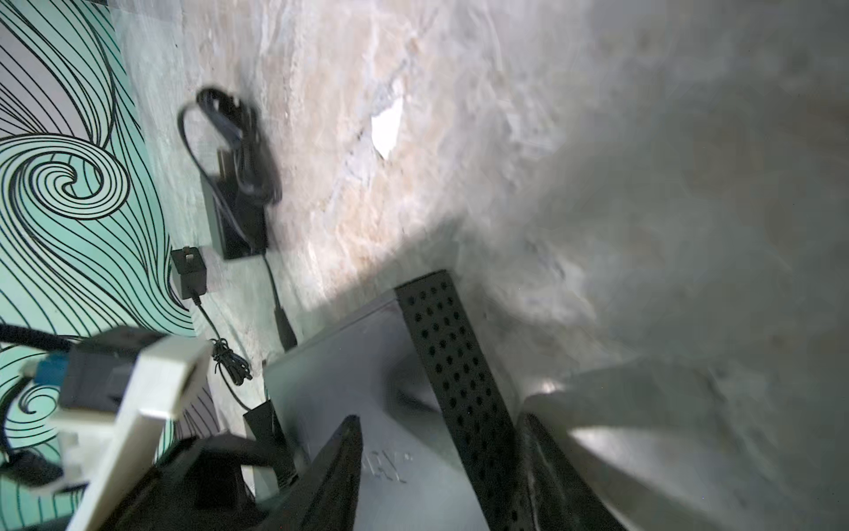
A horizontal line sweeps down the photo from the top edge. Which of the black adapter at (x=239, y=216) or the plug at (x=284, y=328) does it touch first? the black adapter
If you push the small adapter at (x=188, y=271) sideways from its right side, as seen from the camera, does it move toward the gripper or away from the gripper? away from the gripper
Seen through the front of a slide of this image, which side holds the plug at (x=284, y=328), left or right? left
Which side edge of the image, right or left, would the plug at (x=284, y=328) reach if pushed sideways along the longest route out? right
